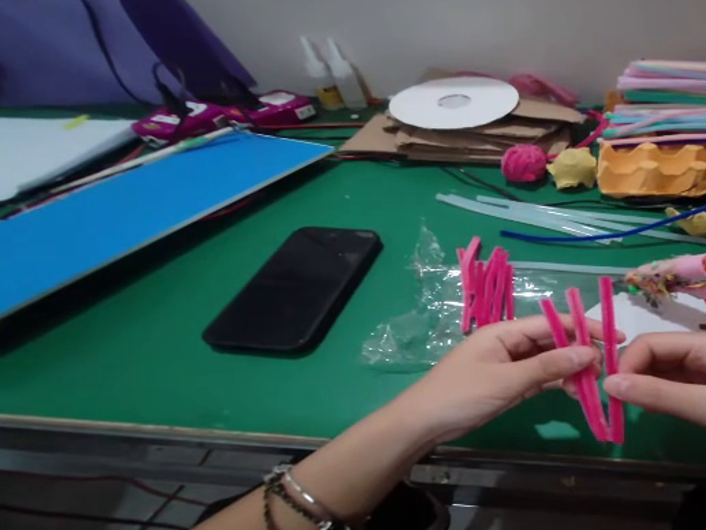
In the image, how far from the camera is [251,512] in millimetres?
210

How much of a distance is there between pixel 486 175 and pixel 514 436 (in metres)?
0.379

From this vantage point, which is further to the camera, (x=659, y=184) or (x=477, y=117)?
(x=477, y=117)

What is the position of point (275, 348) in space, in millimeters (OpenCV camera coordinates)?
(-51, 81, 354)

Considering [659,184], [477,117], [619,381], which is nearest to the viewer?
[619,381]

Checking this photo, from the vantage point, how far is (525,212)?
16.21 inches

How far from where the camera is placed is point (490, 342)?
0.209m

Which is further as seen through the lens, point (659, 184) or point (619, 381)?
point (659, 184)

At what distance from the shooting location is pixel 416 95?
564 millimetres

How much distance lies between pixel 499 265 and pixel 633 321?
12.6cm

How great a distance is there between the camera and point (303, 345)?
35.0 cm

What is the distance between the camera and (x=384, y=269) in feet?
1.310

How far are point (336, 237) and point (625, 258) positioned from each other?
0.262 meters

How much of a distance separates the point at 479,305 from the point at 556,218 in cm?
15.8

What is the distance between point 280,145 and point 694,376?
0.562 m

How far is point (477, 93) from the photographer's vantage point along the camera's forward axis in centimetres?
53.3

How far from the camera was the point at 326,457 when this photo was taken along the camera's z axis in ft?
0.714

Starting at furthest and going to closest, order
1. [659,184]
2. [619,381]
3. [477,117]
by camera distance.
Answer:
[477,117] > [659,184] > [619,381]

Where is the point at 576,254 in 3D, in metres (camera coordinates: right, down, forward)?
(0.190, -0.018, 0.355)

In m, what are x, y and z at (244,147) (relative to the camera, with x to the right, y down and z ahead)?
(-0.107, -0.175, 0.622)

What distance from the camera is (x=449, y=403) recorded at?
19.6 cm

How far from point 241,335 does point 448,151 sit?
0.338 meters
